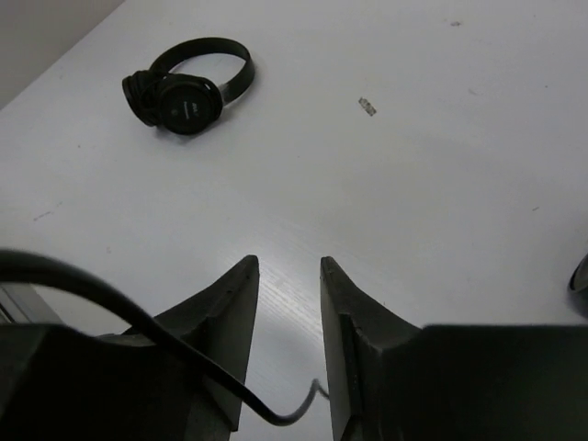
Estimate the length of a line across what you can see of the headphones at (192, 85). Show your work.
Physical size: about 17.0 cm
Edge pixels: (141, 119), (247, 49)
Size in the image = sqrt((247 - 141)^2 + (119 - 49)^2) = 127 px
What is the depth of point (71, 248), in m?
0.417
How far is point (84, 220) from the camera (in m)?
0.432
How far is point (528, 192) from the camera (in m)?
0.329
